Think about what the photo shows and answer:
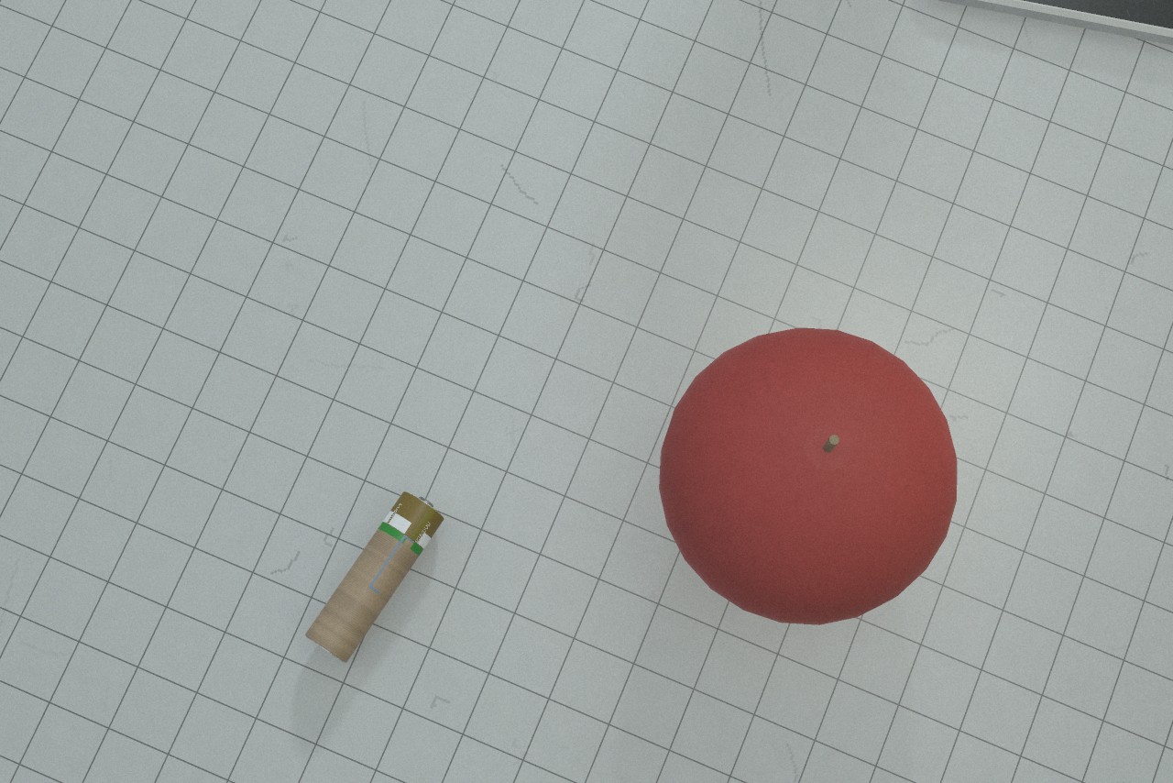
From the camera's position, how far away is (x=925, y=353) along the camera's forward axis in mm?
529

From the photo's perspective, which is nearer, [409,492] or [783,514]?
[783,514]

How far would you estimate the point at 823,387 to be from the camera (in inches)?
17.73

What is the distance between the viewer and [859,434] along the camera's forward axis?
44.6cm

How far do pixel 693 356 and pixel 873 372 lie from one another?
0.271 ft

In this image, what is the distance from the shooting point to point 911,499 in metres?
0.449

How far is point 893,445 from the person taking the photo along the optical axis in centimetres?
44.7

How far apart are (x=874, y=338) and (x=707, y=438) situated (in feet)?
0.317

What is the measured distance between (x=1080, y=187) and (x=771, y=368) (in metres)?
0.147

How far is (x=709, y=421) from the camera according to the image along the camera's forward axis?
45.7cm

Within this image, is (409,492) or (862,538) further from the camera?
(409,492)

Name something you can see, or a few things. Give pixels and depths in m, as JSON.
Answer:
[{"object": "battery", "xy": [375, 576], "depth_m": 0.495}]

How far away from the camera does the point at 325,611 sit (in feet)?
1.624

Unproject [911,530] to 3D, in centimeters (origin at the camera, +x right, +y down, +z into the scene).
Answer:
(8.4, 3.6, 45.1)

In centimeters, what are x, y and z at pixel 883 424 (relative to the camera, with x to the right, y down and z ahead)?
(7.6, 0.8, 44.8)

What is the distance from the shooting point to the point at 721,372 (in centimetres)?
46.6

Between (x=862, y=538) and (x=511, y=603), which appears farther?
(x=511, y=603)

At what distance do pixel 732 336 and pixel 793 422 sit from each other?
8.6 cm
